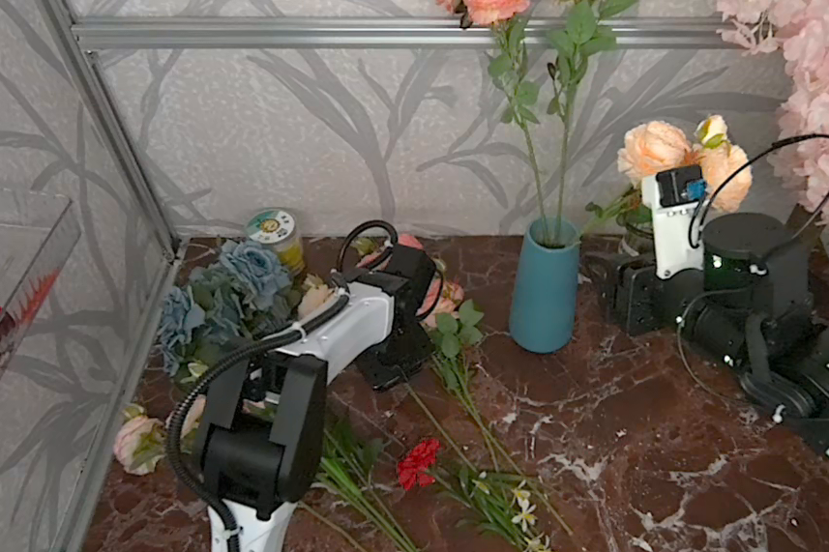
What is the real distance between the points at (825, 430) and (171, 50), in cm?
94.9
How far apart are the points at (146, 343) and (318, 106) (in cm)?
46.3
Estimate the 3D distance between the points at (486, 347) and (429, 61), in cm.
42.9
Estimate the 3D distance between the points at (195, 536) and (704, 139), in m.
0.762
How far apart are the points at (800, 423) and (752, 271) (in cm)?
11.0
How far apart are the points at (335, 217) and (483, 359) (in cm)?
38.6
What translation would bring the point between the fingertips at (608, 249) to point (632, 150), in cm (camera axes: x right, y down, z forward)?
3.1, -10.8, 3.8
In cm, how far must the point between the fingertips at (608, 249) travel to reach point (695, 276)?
12.6
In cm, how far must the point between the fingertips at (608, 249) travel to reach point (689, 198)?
13.4
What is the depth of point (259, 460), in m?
0.590
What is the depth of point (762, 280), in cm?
49.6
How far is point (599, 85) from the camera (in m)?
1.054
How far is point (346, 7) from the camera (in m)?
0.955
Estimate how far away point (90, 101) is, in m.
1.016
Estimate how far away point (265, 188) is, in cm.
119.1
